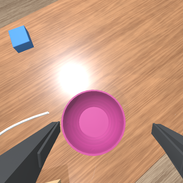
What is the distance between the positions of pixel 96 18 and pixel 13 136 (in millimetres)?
373

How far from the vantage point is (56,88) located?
271 millimetres

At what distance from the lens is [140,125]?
0.232 meters

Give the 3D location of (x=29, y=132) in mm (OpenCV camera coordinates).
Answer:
(-129, 84, 240)

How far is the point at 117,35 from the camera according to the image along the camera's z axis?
317mm

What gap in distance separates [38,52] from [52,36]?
0.061 meters

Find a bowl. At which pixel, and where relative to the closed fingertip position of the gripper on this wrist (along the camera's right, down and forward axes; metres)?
(93, 122), offset (-0.010, 0.032, 0.130)

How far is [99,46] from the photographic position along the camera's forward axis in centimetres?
30.8

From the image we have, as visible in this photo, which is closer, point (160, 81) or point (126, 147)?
point (126, 147)

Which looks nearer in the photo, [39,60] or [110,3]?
[39,60]

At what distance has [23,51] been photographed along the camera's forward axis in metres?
0.315

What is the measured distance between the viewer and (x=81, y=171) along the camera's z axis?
8.27 inches

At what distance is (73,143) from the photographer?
0.198 meters

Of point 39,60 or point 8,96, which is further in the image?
point 39,60

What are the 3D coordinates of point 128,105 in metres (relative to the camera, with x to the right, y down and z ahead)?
(0.081, 0.031, 0.247)

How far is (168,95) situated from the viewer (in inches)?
9.83

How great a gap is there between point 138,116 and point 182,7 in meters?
0.375

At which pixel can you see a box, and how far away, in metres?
(20, 39), 0.300 metres

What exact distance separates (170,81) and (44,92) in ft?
0.972
